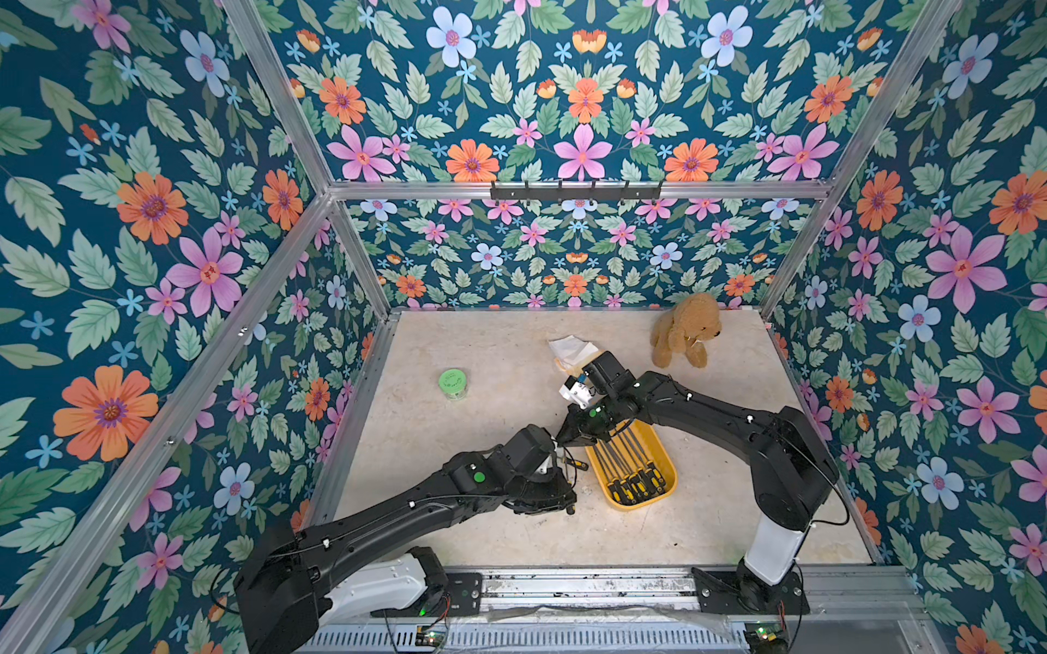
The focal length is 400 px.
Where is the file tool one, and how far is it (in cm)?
(655, 475), 88.5 cm
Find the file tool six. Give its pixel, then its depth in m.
(623, 484), 0.878 m
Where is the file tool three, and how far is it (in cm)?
(636, 473), 89.7 cm
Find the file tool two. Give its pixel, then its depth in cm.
(648, 477), 88.5 cm
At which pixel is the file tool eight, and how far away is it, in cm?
(583, 466), 90.0 cm
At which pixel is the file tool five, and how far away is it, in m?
(628, 482), 0.880 m
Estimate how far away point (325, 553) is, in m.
0.429
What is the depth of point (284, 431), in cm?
85.0
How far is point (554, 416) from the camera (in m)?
1.001
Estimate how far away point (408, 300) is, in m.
1.248
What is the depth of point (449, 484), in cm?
53.5
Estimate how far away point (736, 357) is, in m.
1.111
